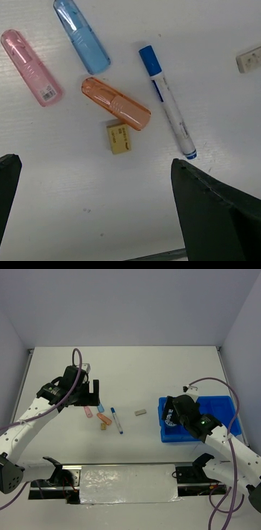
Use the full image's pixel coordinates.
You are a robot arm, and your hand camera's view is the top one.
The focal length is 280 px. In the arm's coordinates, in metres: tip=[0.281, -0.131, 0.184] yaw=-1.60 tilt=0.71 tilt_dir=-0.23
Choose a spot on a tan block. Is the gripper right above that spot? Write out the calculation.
Tan block: at (119, 137)
Going straight down, the gripper lands at: (73, 117)
Offset right in the image ~ 0.051 m
Offset up in the image ~ -0.023 m
Image right, in the arm's axes = (cos(yaw), sin(yaw)) = (cos(-1.60), sin(-1.60)) = (-0.029, -1.000)
Image up, in the arm's axes = (-sin(yaw), cos(yaw)) = (1.000, -0.029)
Move = offset right * image right + offset up * image up = 0.051 * (-0.029, -1.000) + (-0.023) * (1.000, -0.029) = (-0.024, -0.050) m
Goal = tip + move = (0.281, -0.131) + (-0.024, -0.050) = (0.257, -0.181) m
Length of the move = sqrt((-0.024)**2 + (-0.050)**2) = 0.055 m
Lined up (within 0.02 m)? 0.055 >= 0.02, so no
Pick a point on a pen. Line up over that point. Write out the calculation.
Pen: at (167, 110)
Going straight down, the gripper lands at: (73, 117)
Offset right in the image ~ 0.106 m
Offset up in the image ~ 0.007 m
Image right, in the arm's axes = (cos(yaw), sin(yaw)) = (cos(-1.60), sin(-1.60)) = (-0.029, -1.000)
Image up, in the arm's axes = (-sin(yaw), cos(yaw)) = (1.000, -0.029)
Move = offset right * image right + offset up * image up = 0.106 * (-0.029, -1.000) + 0.007 * (1.000, -0.029) = (0.004, -0.106) m
Goal = tip + move = (0.281, -0.131) + (0.004, -0.106) = (0.285, -0.237) m
Length of the move = sqrt(0.004**2 + (-0.106)**2) = 0.106 m
Lined up to begin with (within 0.02 m)? 0.106 >= 0.02, so no
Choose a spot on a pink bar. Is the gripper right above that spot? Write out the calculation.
Pink bar: at (31, 67)
Going straight down, the gripper lands at: (73, 117)
Offset right in the image ~ -0.045 m
Offset up in the image ~ 0.054 m
Image right, in the arm's axes = (cos(yaw), sin(yaw)) = (cos(-1.60), sin(-1.60)) = (-0.029, -1.000)
Image up, in the arm's axes = (-sin(yaw), cos(yaw)) = (1.000, -0.029)
Move = offset right * image right + offset up * image up = -0.045 * (-0.029, -1.000) + 0.054 * (1.000, -0.029) = (0.055, 0.043) m
Goal = tip + move = (0.281, -0.131) + (0.055, 0.043) = (0.336, -0.088) m
Length of the move = sqrt(0.055**2 + 0.043**2) = 0.070 m
Lined up (within 0.02 m)? 0.070 >= 0.02, so no
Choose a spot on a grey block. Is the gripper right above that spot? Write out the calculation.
Grey block: at (259, 55)
Going straight down, the gripper lands at: (73, 117)
Offset right in the image ~ 0.216 m
Offset up in the image ~ 0.071 m
Image right, in the arm's axes = (cos(yaw), sin(yaw)) = (cos(-1.60), sin(-1.60)) = (-0.029, -1.000)
Image up, in the arm's axes = (-sin(yaw), cos(yaw)) = (1.000, -0.029)
Move = offset right * image right + offset up * image up = 0.216 * (-0.029, -1.000) + 0.071 * (1.000, -0.029) = (0.065, -0.218) m
Goal = tip + move = (0.281, -0.131) + (0.065, -0.218) = (0.346, -0.349) m
Length of the move = sqrt(0.065**2 + (-0.218)**2) = 0.227 m
Lined up (within 0.02 m)? 0.227 >= 0.02, so no
